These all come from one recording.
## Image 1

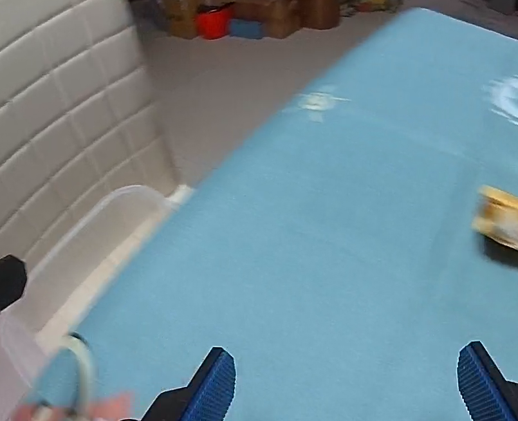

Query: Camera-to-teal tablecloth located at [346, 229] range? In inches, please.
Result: The depth at the teal tablecloth located at [346, 229] is 8.8 inches.
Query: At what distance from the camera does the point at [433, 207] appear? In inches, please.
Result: From the lens, the point at [433, 207] is about 8.8 inches away.
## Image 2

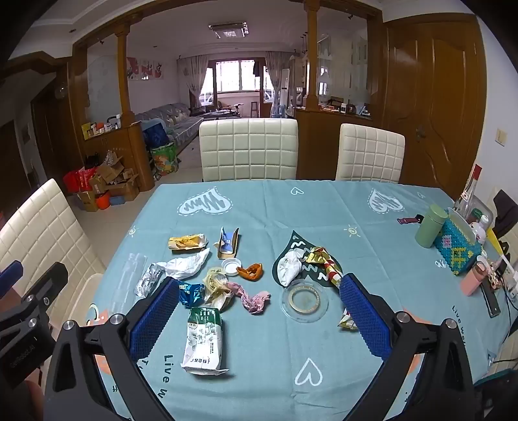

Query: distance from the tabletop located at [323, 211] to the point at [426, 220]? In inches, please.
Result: Going straight from the tabletop located at [323, 211] to the point at [426, 220] covers 12.3 inches.
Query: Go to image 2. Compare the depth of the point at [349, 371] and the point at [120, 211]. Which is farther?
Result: Looking at the point at [349, 371] and the point at [120, 211], the one further back is the point at [120, 211].
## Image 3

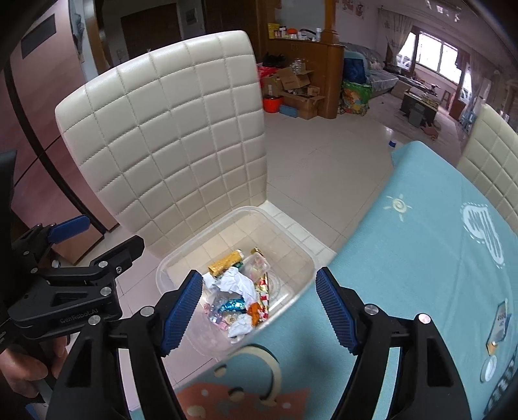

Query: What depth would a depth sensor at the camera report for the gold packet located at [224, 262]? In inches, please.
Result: Seen from the camera, the gold packet located at [224, 262] lies at a depth of 17.1 inches.
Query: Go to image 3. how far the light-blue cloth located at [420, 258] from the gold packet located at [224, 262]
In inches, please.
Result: The light-blue cloth located at [420, 258] and the gold packet located at [224, 262] are 14.8 inches apart.
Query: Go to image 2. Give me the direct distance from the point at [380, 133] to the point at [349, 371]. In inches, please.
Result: Straight-line distance, the point at [380, 133] to the point at [349, 371]: 37.4 inches.
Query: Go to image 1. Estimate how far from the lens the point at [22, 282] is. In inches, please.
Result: Relative to the camera, the point at [22, 282] sits at a depth of 5.7 inches.
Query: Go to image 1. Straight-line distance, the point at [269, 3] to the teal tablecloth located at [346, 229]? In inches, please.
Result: distance from the point at [269, 3] to the teal tablecloth located at [346, 229] is roughly 81.1 inches
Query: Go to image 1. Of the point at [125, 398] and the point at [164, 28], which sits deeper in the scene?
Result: Of the point at [125, 398] and the point at [164, 28], the one with the larger depth is the point at [164, 28].
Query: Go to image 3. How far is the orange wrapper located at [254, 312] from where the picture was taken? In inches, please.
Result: From where the picture was taken, the orange wrapper located at [254, 312] is about 15.2 inches away.
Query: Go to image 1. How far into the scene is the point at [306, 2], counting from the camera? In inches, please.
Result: The point at [306, 2] is at a depth of 80.6 inches.
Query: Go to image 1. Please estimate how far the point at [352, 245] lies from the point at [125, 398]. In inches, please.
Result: The actual distance between the point at [352, 245] and the point at [125, 398] is close to 5.8 inches.
